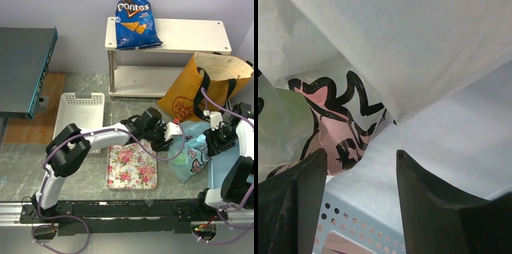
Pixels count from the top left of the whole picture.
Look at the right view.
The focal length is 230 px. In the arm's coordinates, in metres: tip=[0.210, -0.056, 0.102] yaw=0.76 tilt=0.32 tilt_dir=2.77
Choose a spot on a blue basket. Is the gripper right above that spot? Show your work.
Blue basket: at (485, 133)
Where the gripper would land: (362, 145)
Error right in the image ≈ 0.112 m
Error up in the image ≈ -0.039 m (measured in the arm's xy plane; from this camera angle, the point appears above the landing spot)
Image right, in the arm's axes = (cos(yaw), sin(yaw)) = (cos(0.76), sin(0.76)) = (0.725, 0.689)
Image up, in the arm's axes = (-sin(yaw), cos(yaw)) = (-0.689, 0.725)
Move = error right * image right + error up * image up = 0.112 * (0.725, 0.689) + (-0.039) * (-0.689, 0.725) = (0.108, 0.049) m
Goal = tip + move = (0.210, -0.056) + (0.108, 0.049) = (0.318, -0.007) m
Distance to move = sqrt(0.108^2 + 0.049^2) = 0.119 m
Lined up (within 0.02 m)? 0.119 >= 0.02, so no
